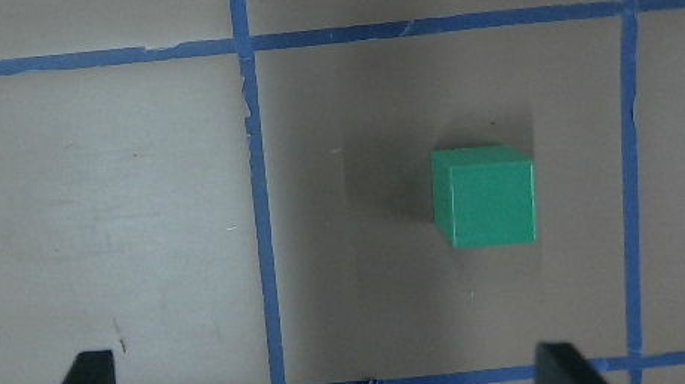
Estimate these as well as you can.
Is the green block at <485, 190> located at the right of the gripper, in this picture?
Yes.
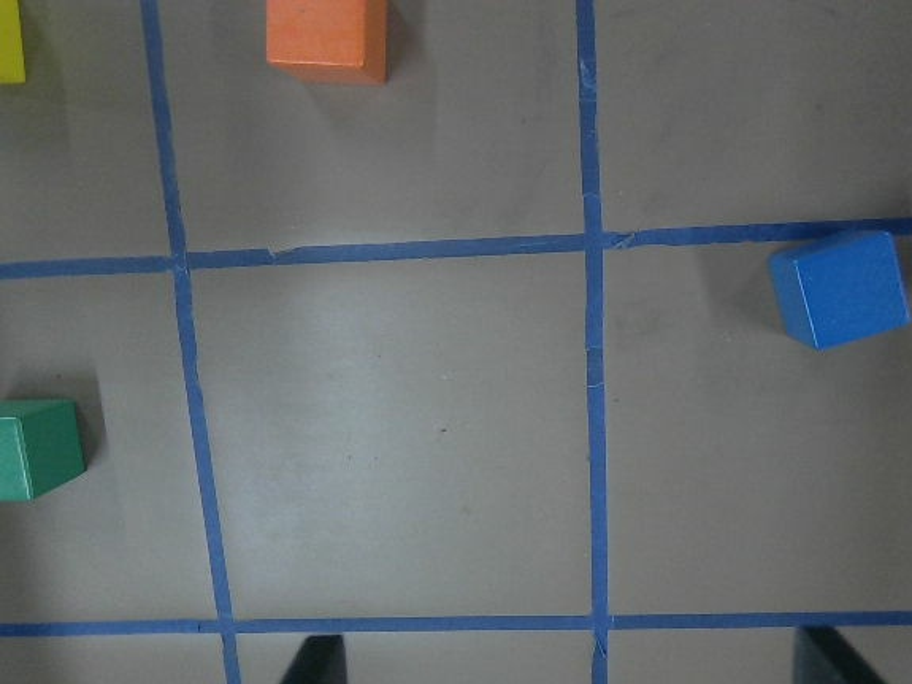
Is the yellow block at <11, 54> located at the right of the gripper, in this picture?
No.
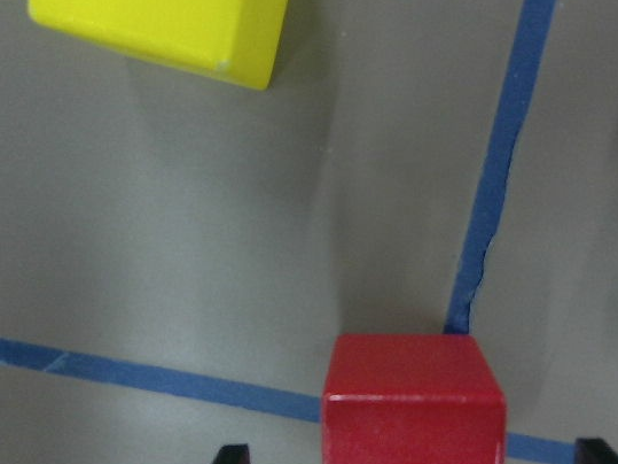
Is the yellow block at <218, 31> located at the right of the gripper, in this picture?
No.
